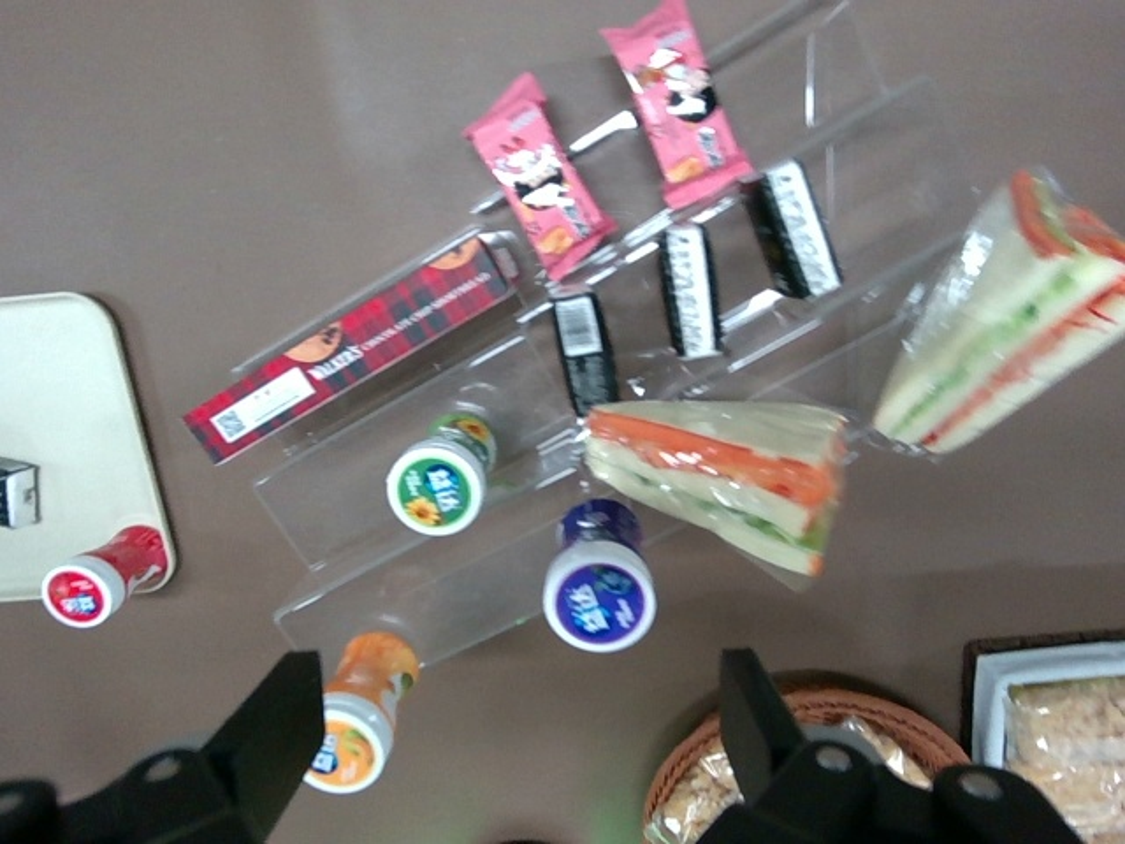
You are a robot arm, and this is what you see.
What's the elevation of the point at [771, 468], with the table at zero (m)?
0.239
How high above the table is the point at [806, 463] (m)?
0.245
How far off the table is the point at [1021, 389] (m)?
0.209
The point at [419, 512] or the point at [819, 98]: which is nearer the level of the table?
point at [819, 98]
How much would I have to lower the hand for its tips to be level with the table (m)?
0.399
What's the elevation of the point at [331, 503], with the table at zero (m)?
0.016
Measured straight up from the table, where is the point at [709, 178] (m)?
0.065
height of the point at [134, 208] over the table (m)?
0.000
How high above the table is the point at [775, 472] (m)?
0.241
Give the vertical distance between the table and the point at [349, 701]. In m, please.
0.221
